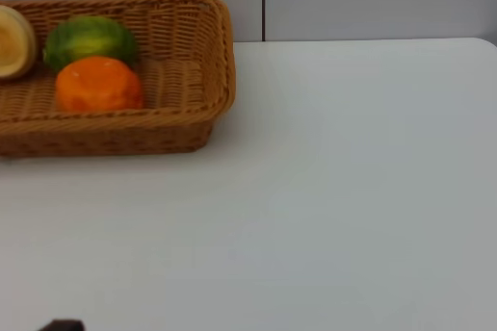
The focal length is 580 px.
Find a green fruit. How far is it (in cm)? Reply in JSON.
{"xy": [84, 37], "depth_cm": 54.3}
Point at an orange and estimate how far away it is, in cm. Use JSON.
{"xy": [94, 83], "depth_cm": 50.3}
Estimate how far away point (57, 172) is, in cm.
52.2
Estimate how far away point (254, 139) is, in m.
0.561
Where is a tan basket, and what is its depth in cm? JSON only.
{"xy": [185, 68], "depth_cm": 61.7}
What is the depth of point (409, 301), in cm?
43.6
